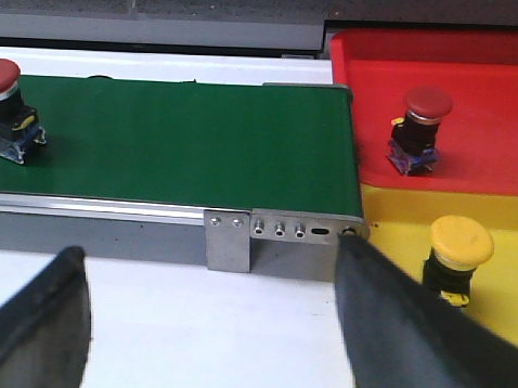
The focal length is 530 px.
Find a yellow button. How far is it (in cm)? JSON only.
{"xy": [463, 245], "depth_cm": 33.4}
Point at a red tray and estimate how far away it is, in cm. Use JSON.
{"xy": [496, 138], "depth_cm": 51.3}
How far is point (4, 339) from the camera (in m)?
0.077
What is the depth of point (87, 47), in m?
0.681
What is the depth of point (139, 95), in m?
0.478
